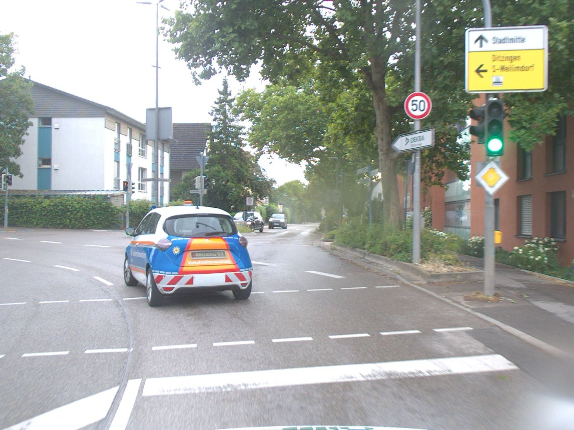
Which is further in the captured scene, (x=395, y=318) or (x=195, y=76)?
(x=195, y=76)

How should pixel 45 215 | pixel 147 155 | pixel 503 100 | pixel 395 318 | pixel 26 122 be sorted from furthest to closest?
pixel 147 155, pixel 26 122, pixel 45 215, pixel 503 100, pixel 395 318

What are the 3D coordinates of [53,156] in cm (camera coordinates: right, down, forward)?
(-1716, -410, 4285)

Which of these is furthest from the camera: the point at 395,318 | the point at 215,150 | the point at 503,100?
the point at 215,150

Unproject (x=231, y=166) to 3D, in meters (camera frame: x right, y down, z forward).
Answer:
(-6.33, -5.28, 66.82)

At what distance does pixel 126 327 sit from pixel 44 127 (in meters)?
39.5

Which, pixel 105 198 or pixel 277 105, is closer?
pixel 105 198

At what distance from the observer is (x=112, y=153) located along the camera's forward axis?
4397 cm

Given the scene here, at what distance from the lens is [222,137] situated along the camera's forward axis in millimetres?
65110

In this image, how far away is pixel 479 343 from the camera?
6451mm

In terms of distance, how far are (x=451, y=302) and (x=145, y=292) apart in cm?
545

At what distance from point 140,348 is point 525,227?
1949 centimetres

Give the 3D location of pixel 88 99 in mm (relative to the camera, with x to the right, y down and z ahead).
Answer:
(-14448, -7984, 42365)

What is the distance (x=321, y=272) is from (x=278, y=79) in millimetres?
9070

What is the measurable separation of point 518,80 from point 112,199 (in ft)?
108

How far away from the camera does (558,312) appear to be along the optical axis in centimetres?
812

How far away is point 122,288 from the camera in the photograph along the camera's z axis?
11.2 m

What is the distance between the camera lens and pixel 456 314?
8.12 metres

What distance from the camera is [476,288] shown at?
10.0m

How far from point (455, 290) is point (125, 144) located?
40425 mm

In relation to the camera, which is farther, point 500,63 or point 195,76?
point 195,76

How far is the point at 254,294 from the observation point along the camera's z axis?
30.0 feet

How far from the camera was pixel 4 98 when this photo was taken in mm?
41408
